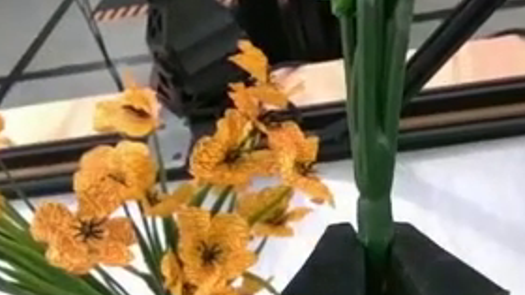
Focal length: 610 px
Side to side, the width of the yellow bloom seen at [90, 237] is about 3.3 centimeters.
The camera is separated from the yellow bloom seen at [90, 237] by 21.9 centimeters.
